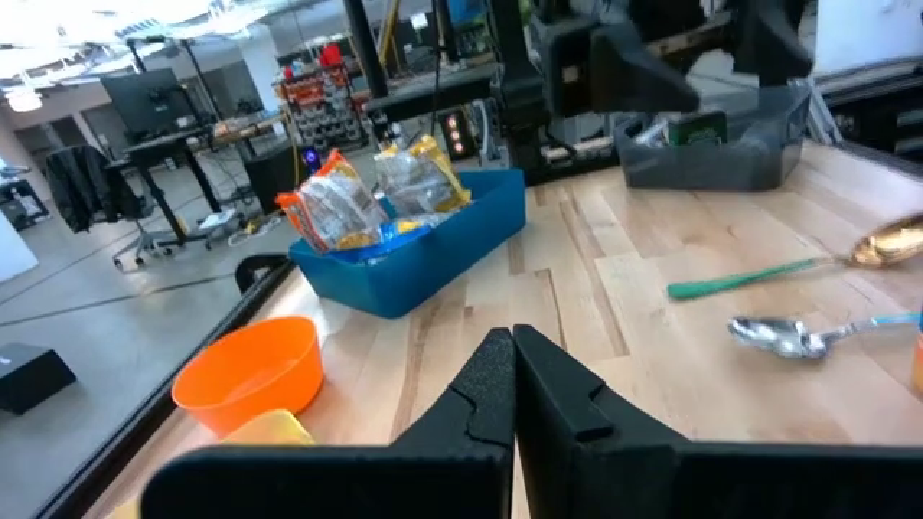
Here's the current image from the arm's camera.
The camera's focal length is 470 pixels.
tool tip to the spoon at x=780, y=336: 26.0 centimetres
